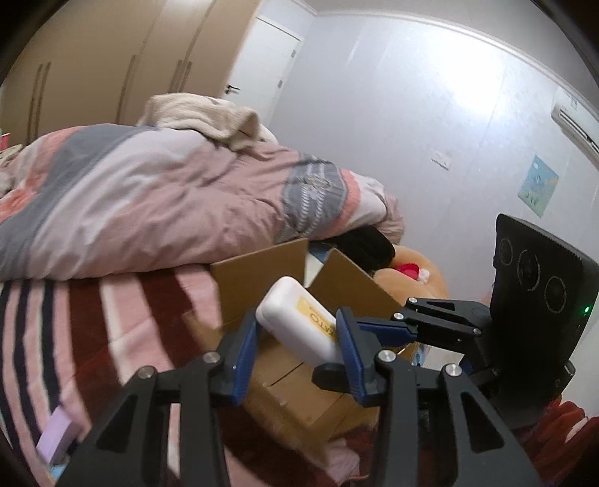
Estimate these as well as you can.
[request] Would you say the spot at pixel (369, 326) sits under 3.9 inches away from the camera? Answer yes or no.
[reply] no
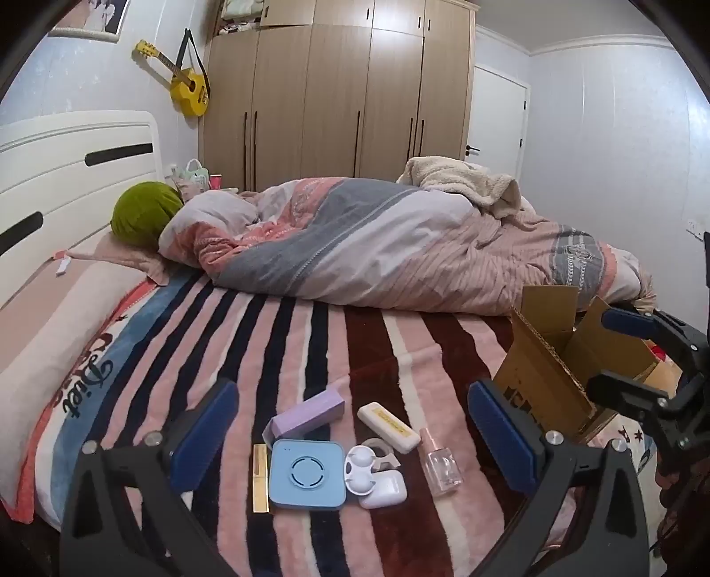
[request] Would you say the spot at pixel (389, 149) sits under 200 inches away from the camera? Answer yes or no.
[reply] yes
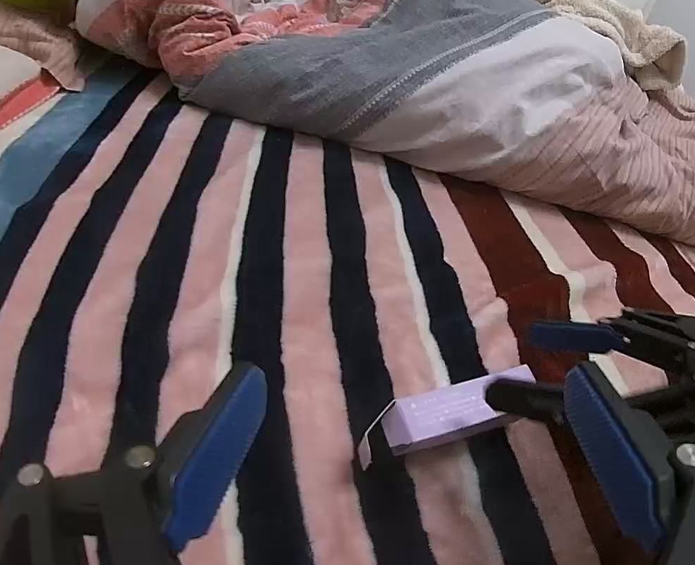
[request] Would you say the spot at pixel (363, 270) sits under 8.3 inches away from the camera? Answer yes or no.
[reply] no
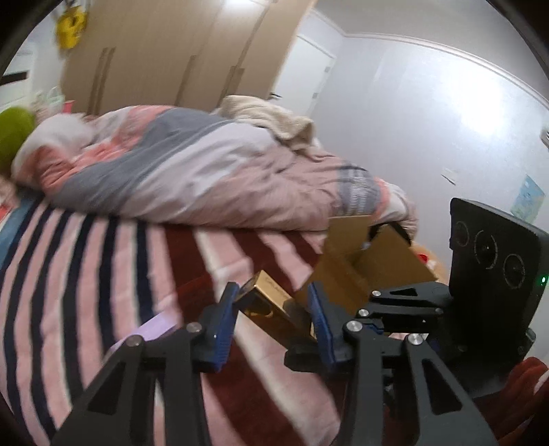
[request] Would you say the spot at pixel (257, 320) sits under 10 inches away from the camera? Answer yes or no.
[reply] yes
